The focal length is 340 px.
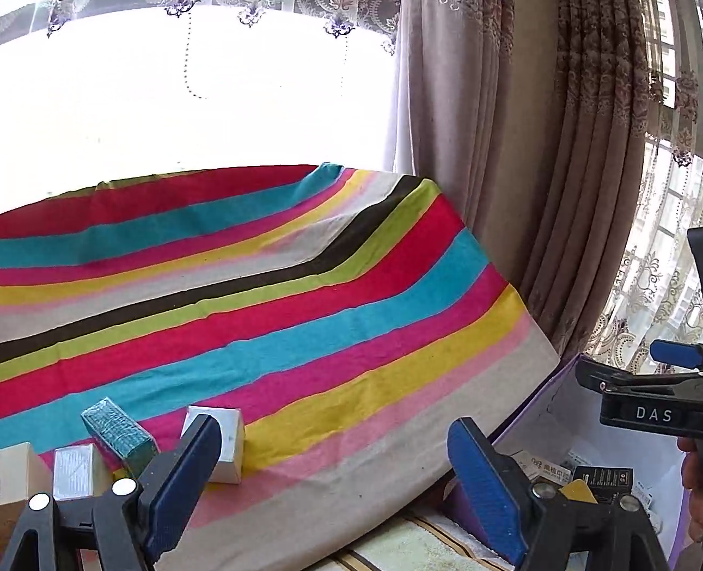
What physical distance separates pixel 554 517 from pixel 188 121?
706 mm

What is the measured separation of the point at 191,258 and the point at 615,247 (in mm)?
1048

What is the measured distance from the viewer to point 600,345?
0.942 m

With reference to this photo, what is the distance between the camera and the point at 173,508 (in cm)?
6.1

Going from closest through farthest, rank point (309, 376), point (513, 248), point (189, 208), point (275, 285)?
point (309, 376) < point (275, 285) < point (189, 208) < point (513, 248)

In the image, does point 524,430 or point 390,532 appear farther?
point 524,430

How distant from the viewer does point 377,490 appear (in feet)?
0.665

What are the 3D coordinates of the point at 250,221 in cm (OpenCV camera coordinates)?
(-19.1, -12.5, 61.9)

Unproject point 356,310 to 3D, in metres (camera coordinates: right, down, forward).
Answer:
(0.006, 0.031, 0.421)

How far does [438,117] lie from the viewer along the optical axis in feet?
1.661

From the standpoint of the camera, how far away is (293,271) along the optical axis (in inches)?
20.05

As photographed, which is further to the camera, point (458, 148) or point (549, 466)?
point (458, 148)

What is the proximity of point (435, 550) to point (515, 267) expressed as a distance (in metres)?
1.022

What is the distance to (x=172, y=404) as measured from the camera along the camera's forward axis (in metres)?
0.244

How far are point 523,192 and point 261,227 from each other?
0.713m

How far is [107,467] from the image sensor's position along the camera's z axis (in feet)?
0.532

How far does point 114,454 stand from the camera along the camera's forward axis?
0.166 m

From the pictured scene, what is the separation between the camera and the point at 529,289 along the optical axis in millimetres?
995

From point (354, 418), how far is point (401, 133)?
493 mm

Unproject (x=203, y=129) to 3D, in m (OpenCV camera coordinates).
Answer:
(-0.278, -0.312, 0.561)

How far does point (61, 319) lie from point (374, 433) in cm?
42.0

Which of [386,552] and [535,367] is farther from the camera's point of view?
[535,367]

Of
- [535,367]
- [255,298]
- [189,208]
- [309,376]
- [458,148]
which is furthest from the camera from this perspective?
[189,208]
